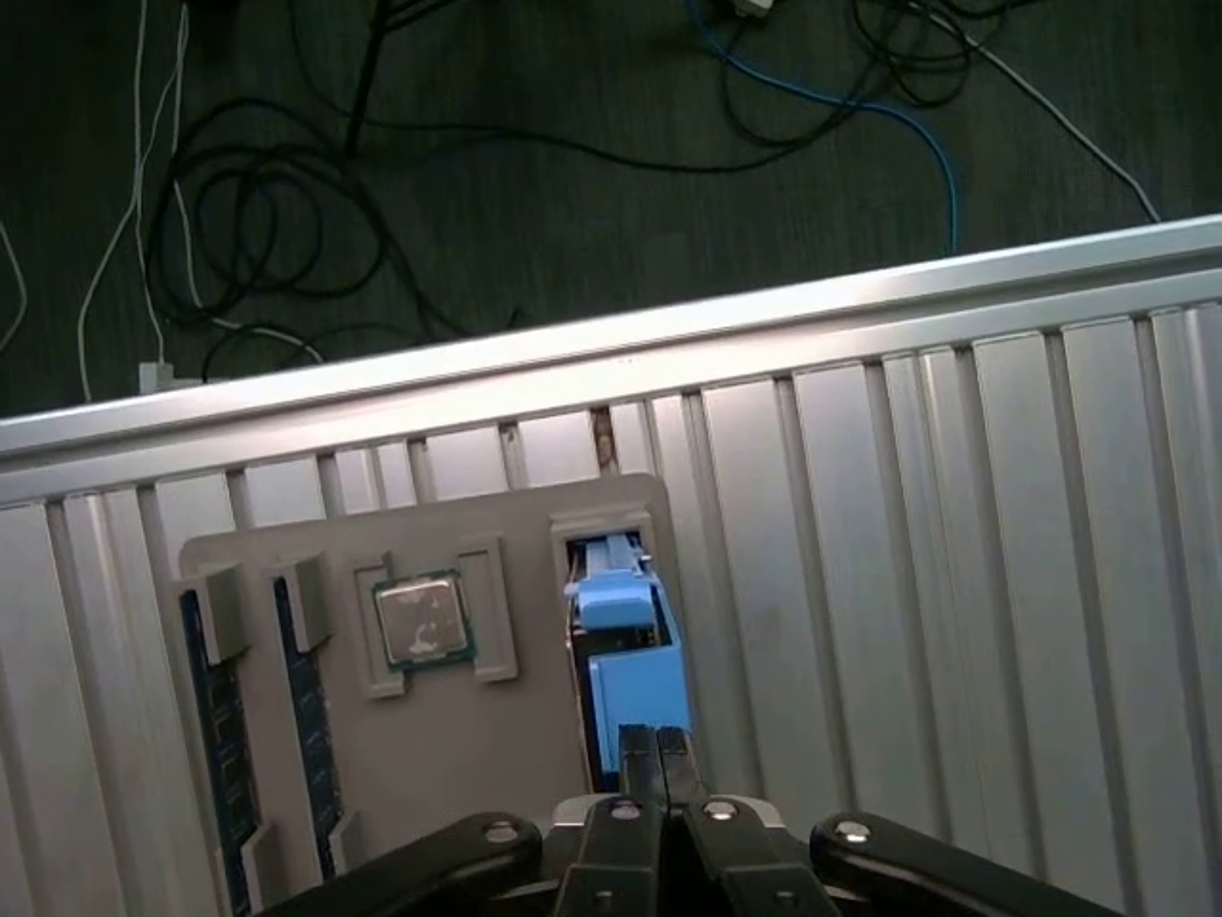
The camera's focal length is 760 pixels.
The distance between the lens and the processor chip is 30.6 cm.
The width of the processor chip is 3.5 cm.
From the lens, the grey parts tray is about 32.1 cm away.
